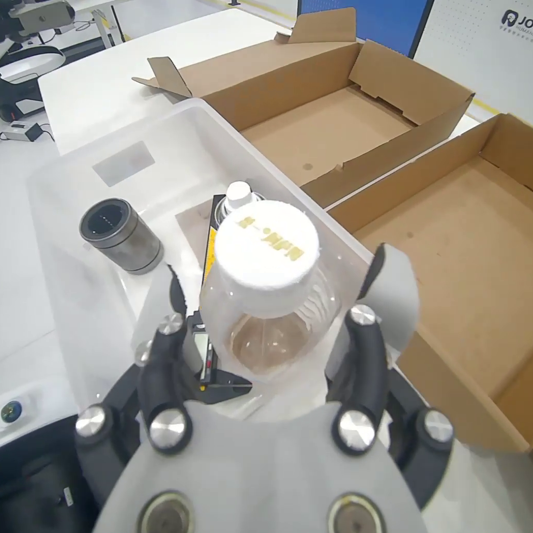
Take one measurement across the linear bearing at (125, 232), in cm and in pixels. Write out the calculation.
Actual size ≈ 5.0 cm
Edges: (106, 256), (139, 216)
Size in the image = √((139 − 106)² + (256 − 216)²) = 52 px
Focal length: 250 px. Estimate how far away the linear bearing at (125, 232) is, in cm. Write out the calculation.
Depth = focal length × actual size / size in the image = 250 × 5.0 / 52 = 24.0 cm
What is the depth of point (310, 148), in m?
0.37
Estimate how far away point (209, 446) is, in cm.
5.4
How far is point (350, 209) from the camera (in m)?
0.24
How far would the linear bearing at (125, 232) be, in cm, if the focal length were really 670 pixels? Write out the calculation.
Depth = focal length × actual size / size in the image = 670 × 5.0 / 52 = 64.4 cm
